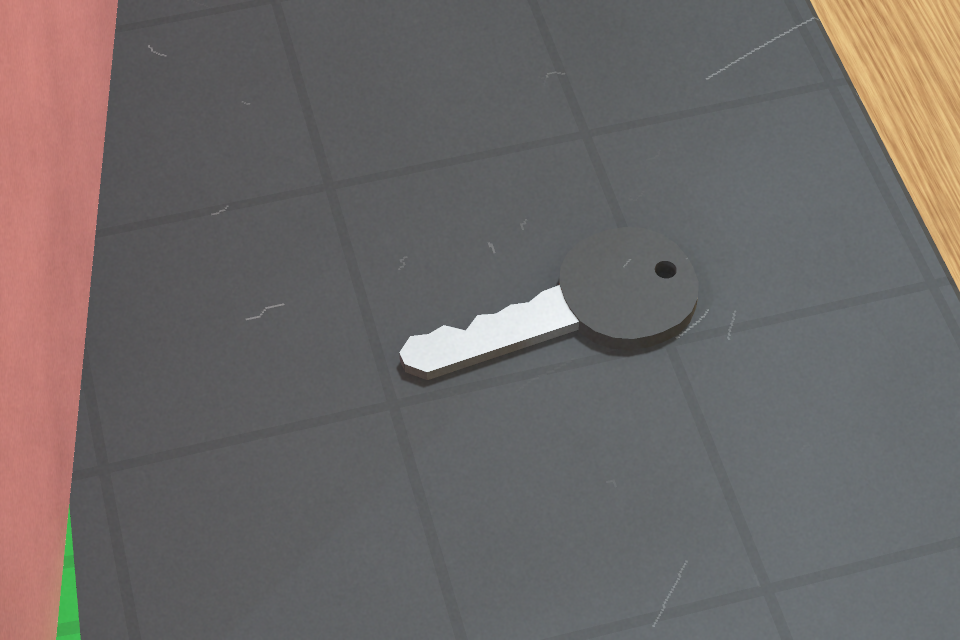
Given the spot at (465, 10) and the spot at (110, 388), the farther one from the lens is the spot at (465, 10).
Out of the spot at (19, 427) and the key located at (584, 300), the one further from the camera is the key located at (584, 300).
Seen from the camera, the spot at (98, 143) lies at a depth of 35.9 centimeters.
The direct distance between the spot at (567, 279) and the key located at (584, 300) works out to 0.5 centimeters.
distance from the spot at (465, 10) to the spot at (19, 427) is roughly 14.6 centimeters
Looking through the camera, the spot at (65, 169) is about 32.5 centimeters away.
